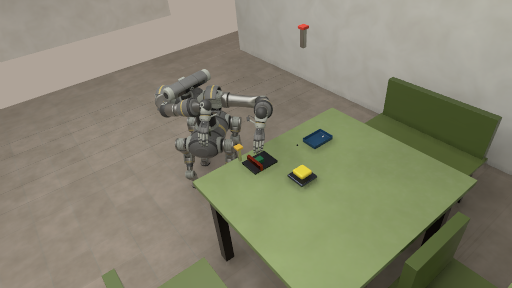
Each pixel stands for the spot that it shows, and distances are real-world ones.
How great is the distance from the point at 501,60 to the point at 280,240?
7.459 feet

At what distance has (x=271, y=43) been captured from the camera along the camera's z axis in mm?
4863

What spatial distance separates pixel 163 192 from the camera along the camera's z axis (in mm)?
3108

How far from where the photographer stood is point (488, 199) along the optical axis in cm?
276.6

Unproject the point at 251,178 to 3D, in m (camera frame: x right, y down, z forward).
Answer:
(-0.027, 0.207, 2.084)

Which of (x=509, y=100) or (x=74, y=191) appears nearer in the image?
(x=509, y=100)

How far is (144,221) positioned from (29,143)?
2.034 meters

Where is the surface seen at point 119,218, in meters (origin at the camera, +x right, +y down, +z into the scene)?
(-1.140, 0.622, 2.900)

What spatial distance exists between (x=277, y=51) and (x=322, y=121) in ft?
8.497

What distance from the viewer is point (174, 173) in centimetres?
330.2

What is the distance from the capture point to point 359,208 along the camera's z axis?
72.34 inches

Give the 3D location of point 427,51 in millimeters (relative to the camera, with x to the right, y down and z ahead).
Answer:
(1525, -822, 3087)

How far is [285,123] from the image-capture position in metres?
3.828

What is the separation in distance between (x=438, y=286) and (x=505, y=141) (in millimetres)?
1753

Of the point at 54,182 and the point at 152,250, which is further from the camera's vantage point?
the point at 54,182

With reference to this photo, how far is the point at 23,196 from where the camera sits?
3.205 meters

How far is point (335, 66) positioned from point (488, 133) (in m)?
2.004

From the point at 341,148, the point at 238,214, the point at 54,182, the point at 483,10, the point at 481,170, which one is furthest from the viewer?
the point at 54,182

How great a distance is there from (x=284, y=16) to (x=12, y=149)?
352.6cm

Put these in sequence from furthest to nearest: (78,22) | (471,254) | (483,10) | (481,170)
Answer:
(78,22), (481,170), (483,10), (471,254)

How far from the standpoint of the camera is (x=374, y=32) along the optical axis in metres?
3.443

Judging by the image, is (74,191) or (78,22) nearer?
(74,191)

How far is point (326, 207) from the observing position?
186.0 centimetres
